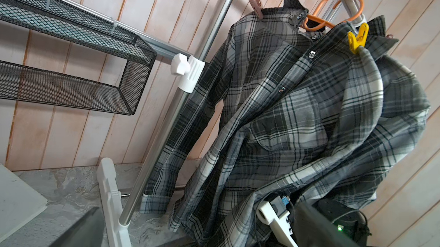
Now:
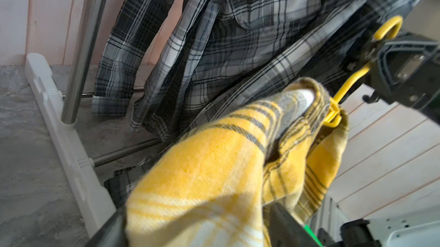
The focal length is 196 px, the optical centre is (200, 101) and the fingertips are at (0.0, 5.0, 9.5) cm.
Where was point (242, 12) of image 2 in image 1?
[263, 139]
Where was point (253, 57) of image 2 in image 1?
[276, 175]
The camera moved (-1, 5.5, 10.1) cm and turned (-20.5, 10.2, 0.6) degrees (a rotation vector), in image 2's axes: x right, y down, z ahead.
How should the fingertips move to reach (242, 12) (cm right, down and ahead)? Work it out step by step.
Same point in image 1: (263, 139)
Lens distortion: small, but non-square pixels can throw off triangulation
Depth ≈ 28.9 cm
Right of the camera ≈ 6.2 cm
Down from the camera ≈ -12.4 cm
From the fingertips = (right, down, depth) - fingertips = (6.2, -12.4, 28.9) - (0.0, 5.0, 9.5) = (6.2, -17.4, 19.4) cm
Would closing now pinch that exact spot? no
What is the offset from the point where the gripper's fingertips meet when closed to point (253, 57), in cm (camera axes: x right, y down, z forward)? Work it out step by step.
Same point in image 1: (276, 175)
Lens distortion: small, but non-square pixels can throw off triangulation
Depth ≈ 31.8 cm
Right of the camera ≈ 8.8 cm
Down from the camera ≈ -6.7 cm
From the fingertips = (right, down, depth) - fingertips = (8.8, -6.7, 31.8) - (0.0, 5.0, 9.5) = (8.8, -11.7, 22.3) cm
Would closing now pinch that exact spot? no
